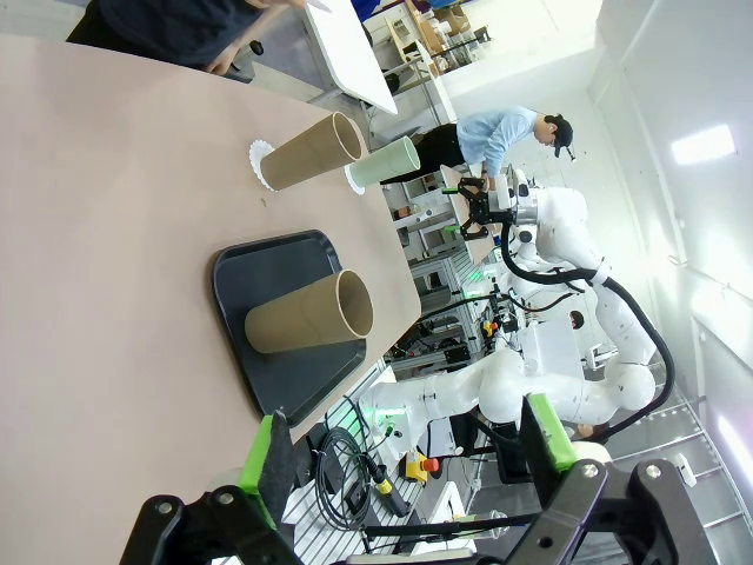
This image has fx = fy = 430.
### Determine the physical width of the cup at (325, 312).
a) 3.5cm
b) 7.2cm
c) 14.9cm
b

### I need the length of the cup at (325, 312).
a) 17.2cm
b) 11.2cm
a

